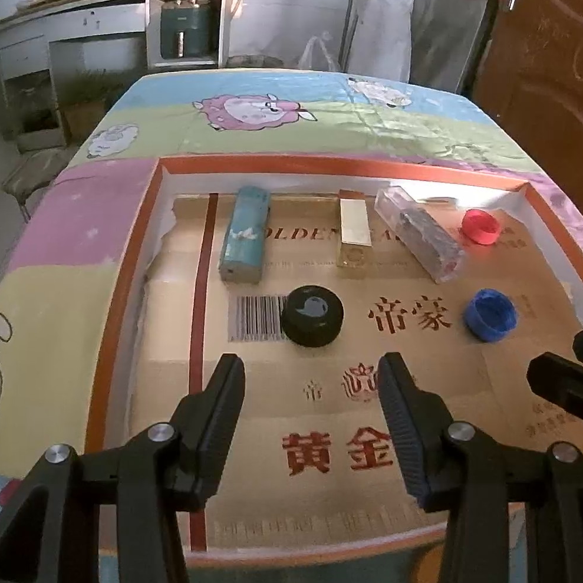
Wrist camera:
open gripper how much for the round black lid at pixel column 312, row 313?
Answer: 2.8 centimeters
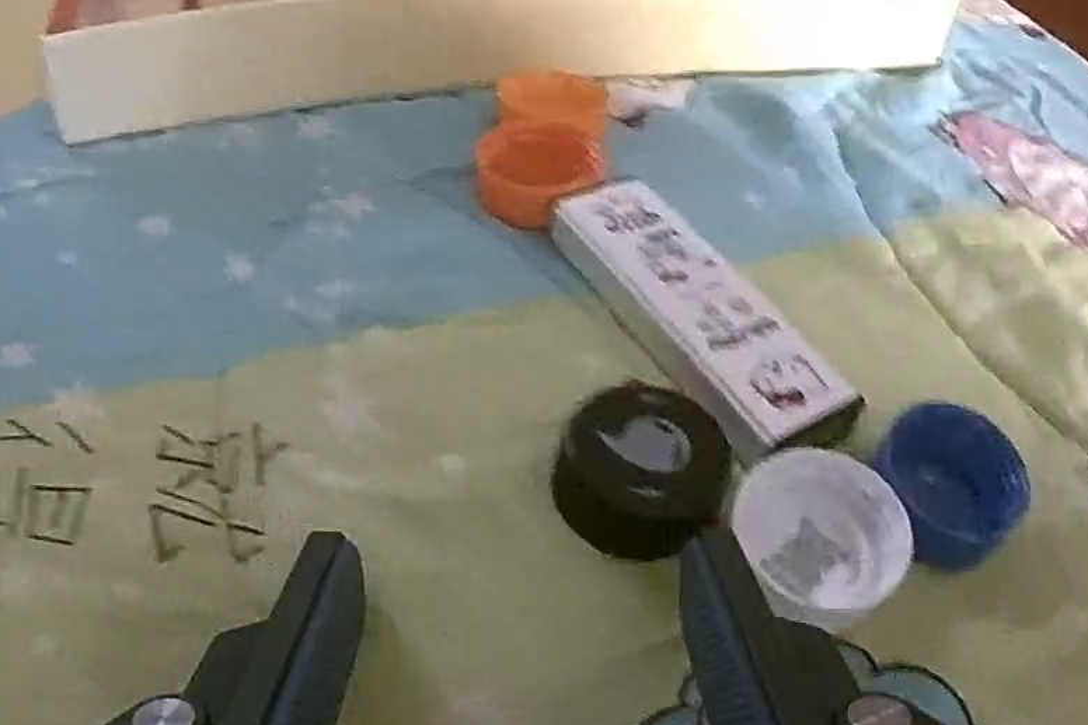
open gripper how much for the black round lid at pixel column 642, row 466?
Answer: 2.8 centimeters
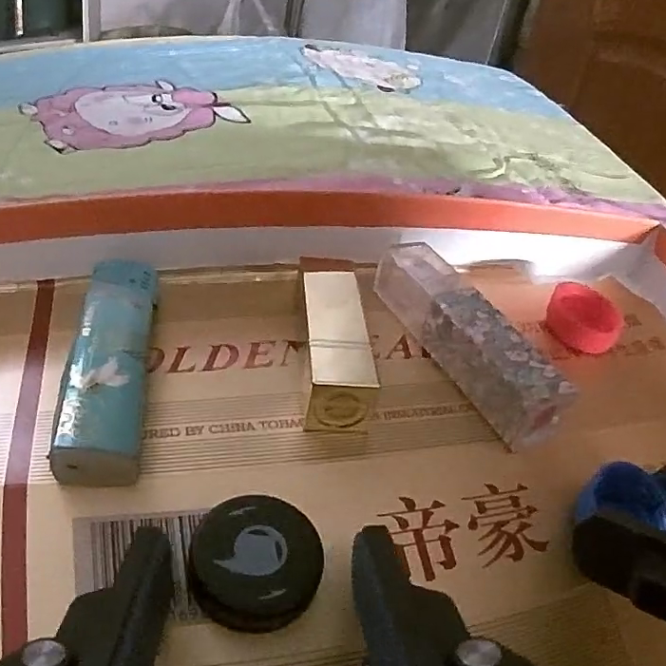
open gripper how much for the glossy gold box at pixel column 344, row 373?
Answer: 1.7 centimeters
